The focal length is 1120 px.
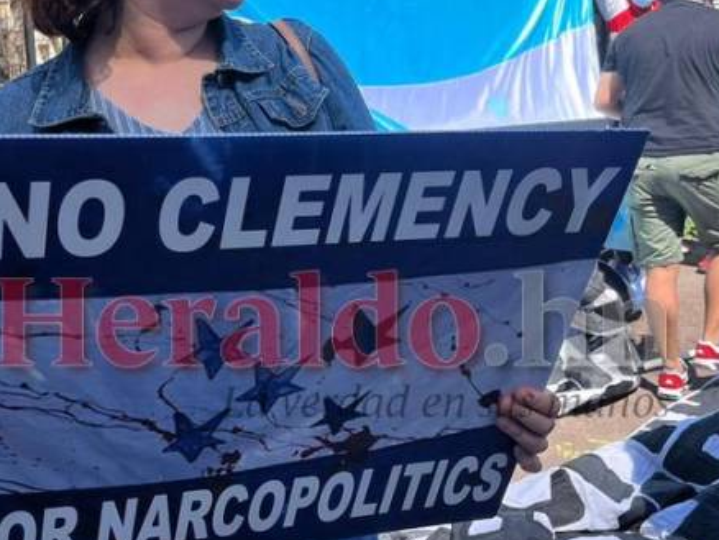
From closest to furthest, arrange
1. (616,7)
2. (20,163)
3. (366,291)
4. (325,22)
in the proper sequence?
(20,163) → (366,291) → (325,22) → (616,7)

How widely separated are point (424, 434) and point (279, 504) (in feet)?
0.68

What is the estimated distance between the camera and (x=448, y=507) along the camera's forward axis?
1.55 m

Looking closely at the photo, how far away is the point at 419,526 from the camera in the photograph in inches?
60.3

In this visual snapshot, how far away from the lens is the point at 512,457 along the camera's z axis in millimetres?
1563

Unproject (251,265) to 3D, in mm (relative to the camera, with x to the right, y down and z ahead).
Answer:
(-122, -6, 1266)

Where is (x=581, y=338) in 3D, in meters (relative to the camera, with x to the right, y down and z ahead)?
(1.04, 0.32, 5.45)

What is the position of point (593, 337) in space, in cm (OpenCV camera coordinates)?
(109, 31, 547)

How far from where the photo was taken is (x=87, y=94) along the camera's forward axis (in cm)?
152

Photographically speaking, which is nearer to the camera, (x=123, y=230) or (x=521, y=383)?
(x=123, y=230)

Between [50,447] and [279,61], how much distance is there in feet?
2.10

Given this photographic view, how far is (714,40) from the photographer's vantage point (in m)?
5.38

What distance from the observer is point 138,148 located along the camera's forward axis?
1.12 metres

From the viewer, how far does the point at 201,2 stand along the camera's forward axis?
5.03ft

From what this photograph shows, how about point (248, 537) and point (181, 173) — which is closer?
point (181, 173)

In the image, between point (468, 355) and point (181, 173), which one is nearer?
point (181, 173)

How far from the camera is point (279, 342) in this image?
133cm

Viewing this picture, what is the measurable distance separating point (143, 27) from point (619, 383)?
4180 millimetres

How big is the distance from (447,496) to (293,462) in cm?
24

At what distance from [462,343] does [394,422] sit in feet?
0.44

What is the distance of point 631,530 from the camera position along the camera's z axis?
12.1 feet

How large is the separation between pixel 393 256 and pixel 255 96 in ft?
1.16

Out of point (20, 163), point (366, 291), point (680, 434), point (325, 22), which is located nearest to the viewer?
point (20, 163)
